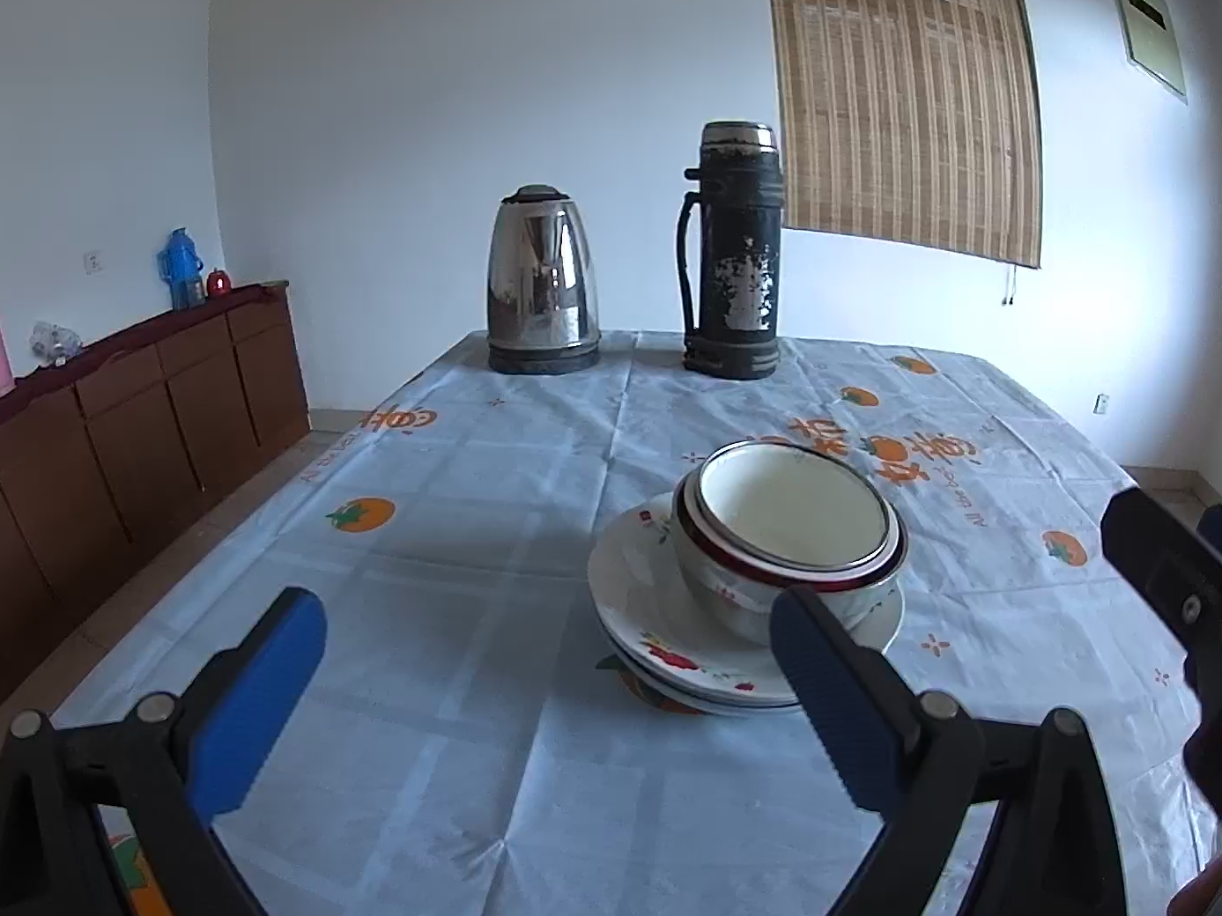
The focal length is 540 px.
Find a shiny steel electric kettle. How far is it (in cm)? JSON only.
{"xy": [543, 310], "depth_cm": 69.8}
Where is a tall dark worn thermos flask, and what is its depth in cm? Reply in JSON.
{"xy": [738, 179], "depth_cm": 56.3}
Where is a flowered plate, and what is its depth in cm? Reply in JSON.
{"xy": [646, 608], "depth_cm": 27.2}
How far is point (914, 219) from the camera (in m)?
1.548
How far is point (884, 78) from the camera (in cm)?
135.3
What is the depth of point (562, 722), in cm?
24.2
